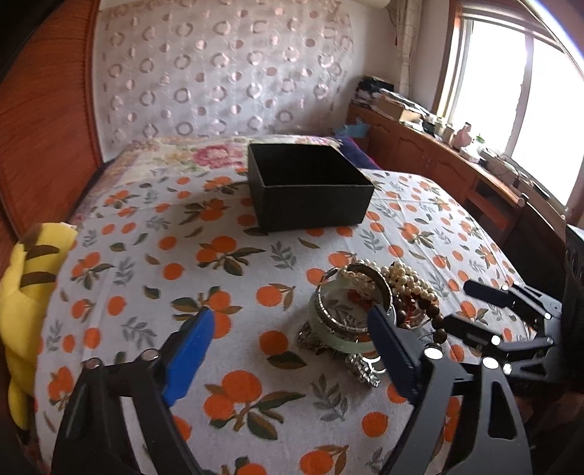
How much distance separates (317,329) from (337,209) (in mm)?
138

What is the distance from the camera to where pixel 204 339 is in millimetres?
93

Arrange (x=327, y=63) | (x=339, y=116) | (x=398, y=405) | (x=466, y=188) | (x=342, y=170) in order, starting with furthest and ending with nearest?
(x=339, y=116) → (x=327, y=63) → (x=466, y=188) → (x=342, y=170) → (x=398, y=405)

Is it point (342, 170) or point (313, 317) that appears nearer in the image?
point (313, 317)

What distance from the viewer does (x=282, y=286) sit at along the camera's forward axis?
19.6cm

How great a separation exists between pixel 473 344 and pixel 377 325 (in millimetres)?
100

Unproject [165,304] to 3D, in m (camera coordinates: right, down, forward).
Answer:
(-0.106, 0.048, 0.165)

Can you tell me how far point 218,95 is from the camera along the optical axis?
5.071 ft

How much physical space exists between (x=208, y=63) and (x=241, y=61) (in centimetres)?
28.2

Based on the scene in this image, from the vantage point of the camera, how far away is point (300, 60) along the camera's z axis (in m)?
1.480

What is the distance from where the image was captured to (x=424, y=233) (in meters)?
0.284

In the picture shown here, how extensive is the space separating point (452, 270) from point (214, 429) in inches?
11.95

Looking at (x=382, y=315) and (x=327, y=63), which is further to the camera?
(x=327, y=63)

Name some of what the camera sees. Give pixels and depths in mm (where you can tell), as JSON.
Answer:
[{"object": "bed", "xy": [153, 263], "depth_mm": 192}, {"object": "pale green bangle", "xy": [330, 334]}, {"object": "silver chain", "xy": [361, 369]}, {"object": "black box", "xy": [310, 186], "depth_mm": 212}, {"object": "pearl strand", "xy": [407, 278]}]

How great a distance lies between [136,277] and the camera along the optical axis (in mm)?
177

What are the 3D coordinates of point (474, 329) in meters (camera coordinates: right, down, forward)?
(0.135, 0.059, 0.116)

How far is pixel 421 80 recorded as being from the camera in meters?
1.370

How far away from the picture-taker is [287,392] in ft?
0.429
